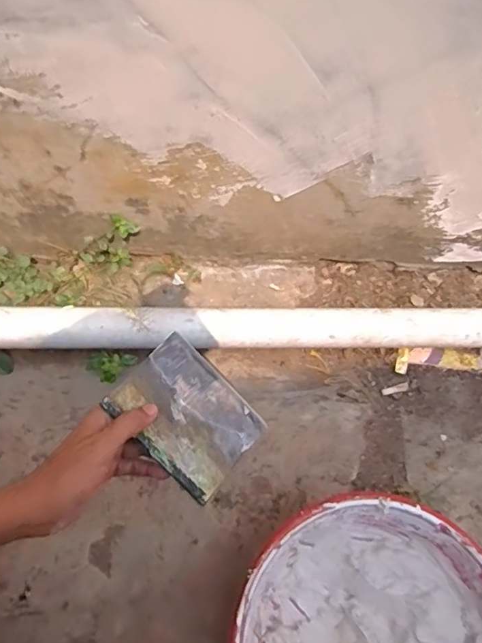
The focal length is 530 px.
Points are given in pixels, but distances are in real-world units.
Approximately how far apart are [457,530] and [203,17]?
502 mm

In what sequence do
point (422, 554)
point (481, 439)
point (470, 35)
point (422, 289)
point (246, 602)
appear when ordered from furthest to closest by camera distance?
1. point (422, 289)
2. point (481, 439)
3. point (422, 554)
4. point (246, 602)
5. point (470, 35)

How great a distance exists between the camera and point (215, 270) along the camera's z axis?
2.363 feet

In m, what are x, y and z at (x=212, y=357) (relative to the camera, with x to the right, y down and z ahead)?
(-0.036, 0.044, 0.676)

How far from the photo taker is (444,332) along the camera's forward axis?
0.620m

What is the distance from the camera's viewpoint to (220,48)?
0.413 metres

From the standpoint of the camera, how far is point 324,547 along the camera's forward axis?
571 millimetres

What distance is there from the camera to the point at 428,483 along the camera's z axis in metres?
0.614

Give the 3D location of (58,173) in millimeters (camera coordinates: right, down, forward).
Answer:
(-193, -157, 559)

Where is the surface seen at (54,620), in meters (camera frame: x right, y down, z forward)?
(-0.190, 0.304, 0.566)

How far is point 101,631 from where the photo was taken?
56.2 centimetres

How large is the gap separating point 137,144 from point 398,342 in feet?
1.194

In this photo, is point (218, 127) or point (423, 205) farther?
point (423, 205)

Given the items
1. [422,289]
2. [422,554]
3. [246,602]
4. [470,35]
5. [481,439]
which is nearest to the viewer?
[470,35]

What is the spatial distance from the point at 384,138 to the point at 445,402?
337mm

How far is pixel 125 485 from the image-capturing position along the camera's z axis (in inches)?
24.42

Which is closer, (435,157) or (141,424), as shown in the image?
(141,424)

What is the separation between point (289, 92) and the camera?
452 mm

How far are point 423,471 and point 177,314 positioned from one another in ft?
1.109

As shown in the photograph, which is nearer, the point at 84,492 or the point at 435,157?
the point at 84,492

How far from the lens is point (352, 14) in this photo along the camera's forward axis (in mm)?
388

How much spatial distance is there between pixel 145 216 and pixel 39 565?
15.68 inches

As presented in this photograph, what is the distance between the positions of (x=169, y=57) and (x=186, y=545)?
487 millimetres
